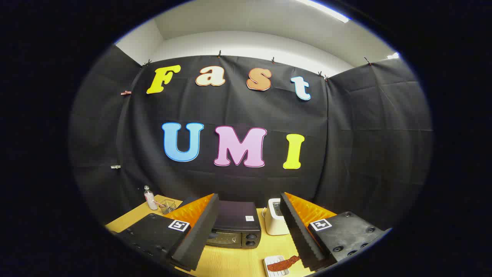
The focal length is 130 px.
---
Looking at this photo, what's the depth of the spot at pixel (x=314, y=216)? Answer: approx. 78 millimeters
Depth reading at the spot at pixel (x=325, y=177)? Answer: approx. 930 millimeters
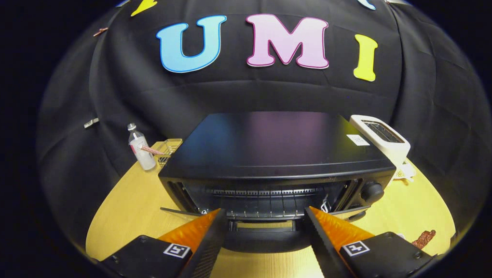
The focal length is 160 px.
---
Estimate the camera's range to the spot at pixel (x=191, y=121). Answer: approx. 723 millimeters
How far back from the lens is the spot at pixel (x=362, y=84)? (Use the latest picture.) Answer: approx. 590 millimeters
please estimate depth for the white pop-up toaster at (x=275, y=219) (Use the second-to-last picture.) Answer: approx. 433 millimeters
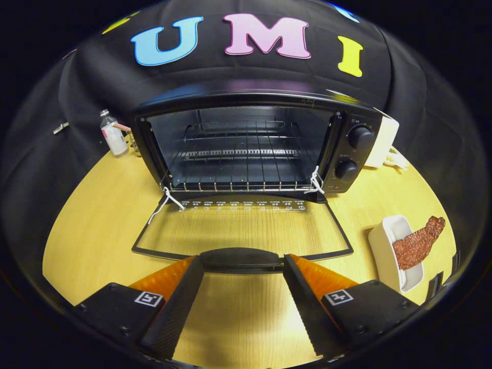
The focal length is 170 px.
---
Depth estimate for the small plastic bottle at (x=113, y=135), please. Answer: approx. 361 millimeters
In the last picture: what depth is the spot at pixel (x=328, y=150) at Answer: approx. 204 millimeters
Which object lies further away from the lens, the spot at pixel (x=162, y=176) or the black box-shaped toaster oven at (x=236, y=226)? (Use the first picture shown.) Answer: the spot at pixel (x=162, y=176)
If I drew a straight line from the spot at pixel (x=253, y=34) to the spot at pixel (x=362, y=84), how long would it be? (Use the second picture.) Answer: approx. 591 millimeters
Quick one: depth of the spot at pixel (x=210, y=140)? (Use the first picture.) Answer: approx. 856 millimeters
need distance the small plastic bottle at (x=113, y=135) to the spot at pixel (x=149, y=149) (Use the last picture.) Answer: approx. 320 millimeters
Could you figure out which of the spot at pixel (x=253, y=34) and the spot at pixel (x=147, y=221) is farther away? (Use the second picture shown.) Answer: the spot at pixel (x=253, y=34)
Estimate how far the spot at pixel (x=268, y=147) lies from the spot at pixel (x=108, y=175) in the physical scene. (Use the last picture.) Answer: approx. 434 millimeters
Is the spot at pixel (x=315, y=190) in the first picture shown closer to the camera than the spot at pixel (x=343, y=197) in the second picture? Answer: no
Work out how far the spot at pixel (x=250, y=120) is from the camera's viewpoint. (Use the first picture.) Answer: approx. 900 millimeters
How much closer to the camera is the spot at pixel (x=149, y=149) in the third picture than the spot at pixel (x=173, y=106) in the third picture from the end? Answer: 616 millimeters
